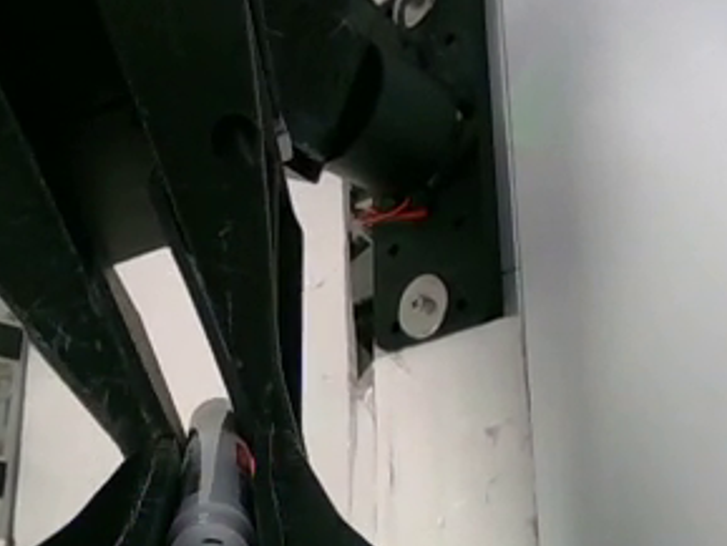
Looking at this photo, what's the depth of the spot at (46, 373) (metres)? roughly 0.738 metres
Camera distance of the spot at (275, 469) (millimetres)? roughly 119 millimetres
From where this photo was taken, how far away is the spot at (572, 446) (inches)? roughly 15.2 inches
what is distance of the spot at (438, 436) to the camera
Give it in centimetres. roughly 43.6 centimetres
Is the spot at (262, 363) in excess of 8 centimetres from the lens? yes
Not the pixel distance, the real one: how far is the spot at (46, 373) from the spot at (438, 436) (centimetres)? roughly 40.7 centimetres
